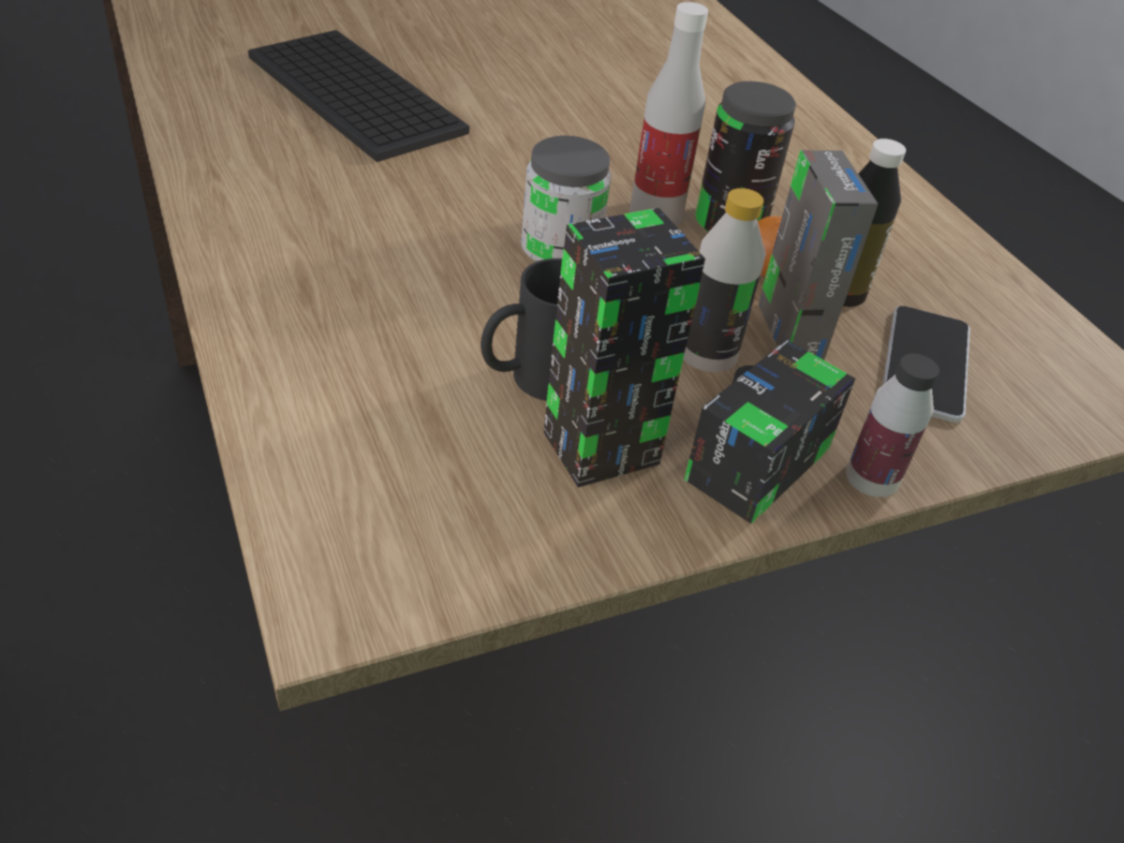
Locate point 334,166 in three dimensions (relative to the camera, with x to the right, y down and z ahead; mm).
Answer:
(-255, -287, 1184)

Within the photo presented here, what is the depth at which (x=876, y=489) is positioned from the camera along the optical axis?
34.55 inches

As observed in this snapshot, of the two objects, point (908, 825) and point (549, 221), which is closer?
point (549, 221)

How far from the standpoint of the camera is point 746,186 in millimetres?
1095

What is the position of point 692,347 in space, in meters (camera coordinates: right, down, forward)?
(0.121, -0.069, 0.973)

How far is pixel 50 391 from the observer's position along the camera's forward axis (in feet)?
7.29

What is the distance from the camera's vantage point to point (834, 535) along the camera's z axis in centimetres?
85.0

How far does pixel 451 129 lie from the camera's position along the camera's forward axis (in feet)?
4.07

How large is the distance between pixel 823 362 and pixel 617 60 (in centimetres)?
74.4

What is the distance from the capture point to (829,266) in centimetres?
93.0

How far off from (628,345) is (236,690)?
1.25 metres

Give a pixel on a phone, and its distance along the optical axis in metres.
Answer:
(938, 346), 1.030 metres

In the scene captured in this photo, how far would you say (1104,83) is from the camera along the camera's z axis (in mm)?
3196

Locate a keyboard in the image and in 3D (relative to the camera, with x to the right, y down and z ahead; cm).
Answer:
(359, 95), at (-24.6, -39.6, 127.8)

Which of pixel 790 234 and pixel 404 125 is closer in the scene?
pixel 790 234

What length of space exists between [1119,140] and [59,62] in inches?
128.45

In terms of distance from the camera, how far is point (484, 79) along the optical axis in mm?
1373

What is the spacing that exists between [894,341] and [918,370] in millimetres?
227

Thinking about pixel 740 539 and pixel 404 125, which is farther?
pixel 404 125
